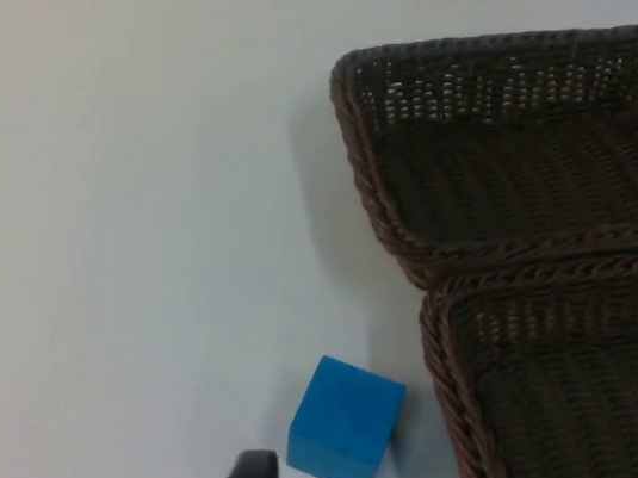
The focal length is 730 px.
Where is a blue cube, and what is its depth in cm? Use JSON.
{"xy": [347, 424], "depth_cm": 37.9}
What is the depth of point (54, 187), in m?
0.520
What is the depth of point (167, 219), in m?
0.509
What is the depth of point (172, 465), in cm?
41.1
